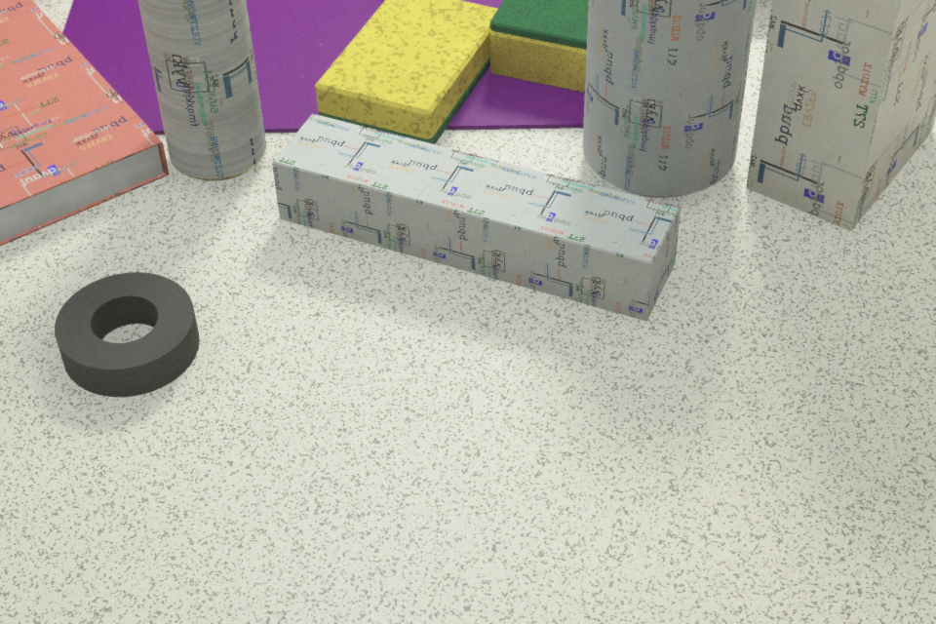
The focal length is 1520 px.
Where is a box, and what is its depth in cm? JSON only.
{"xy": [479, 214], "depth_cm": 74.1}
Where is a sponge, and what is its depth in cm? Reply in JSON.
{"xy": [409, 67], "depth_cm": 84.7}
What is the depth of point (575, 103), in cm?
86.4
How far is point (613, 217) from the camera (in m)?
0.737
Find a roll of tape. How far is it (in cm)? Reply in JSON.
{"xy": [136, 357], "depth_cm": 70.5}
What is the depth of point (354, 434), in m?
0.694
